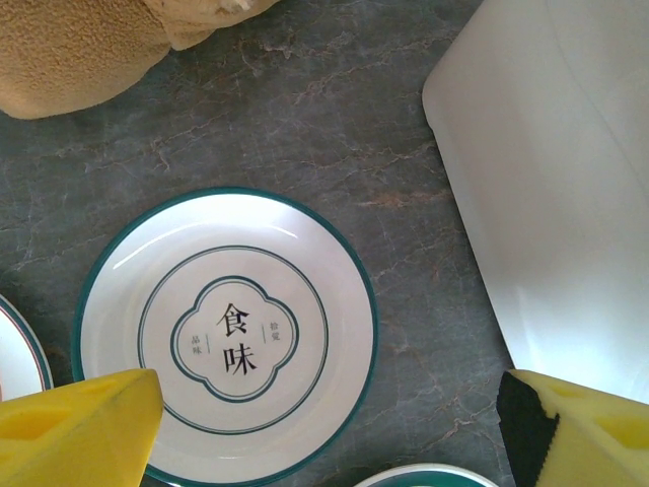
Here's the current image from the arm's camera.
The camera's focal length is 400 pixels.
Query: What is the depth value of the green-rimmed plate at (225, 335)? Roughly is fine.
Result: It's about 10 in away.
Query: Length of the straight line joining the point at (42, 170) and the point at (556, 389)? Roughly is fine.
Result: Around 11 in, point to point.
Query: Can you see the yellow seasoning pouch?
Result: No.
